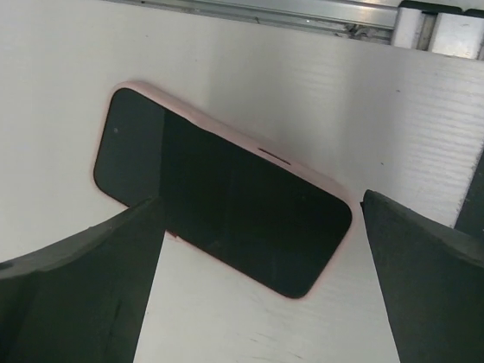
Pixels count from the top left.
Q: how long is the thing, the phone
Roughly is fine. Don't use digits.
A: fourteen centimetres
